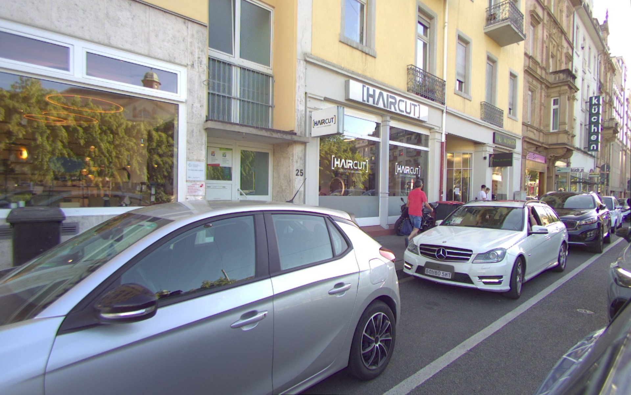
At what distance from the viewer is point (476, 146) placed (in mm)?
15459

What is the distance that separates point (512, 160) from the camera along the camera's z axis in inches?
576

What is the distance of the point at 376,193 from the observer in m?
10.3

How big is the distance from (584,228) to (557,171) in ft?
57.0

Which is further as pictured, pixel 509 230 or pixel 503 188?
pixel 503 188

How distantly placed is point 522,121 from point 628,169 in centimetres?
5601

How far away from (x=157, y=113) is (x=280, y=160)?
10.1 feet

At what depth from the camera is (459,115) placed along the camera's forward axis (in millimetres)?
13076

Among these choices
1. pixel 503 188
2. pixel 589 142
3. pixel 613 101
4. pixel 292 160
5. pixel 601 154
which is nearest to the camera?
pixel 292 160

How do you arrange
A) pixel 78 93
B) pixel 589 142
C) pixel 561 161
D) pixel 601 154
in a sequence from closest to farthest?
pixel 78 93, pixel 561 161, pixel 589 142, pixel 601 154

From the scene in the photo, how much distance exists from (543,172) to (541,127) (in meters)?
3.04

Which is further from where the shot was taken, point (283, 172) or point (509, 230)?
point (283, 172)

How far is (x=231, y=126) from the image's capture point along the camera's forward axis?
21.0 ft

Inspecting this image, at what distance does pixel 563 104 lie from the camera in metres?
20.6

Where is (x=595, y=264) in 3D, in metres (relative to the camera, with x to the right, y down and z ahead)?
(6.30, 1.50, 7.23)

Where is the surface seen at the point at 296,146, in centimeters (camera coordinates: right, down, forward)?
(-34, -107, 773)

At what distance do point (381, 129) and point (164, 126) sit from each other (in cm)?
619

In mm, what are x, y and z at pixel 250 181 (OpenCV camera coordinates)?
(-1748, -326, 9336)

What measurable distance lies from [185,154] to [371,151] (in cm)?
593

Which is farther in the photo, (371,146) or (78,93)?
(371,146)

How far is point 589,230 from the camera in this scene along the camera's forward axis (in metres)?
8.65

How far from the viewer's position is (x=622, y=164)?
1804 inches

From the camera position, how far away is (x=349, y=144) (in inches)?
635
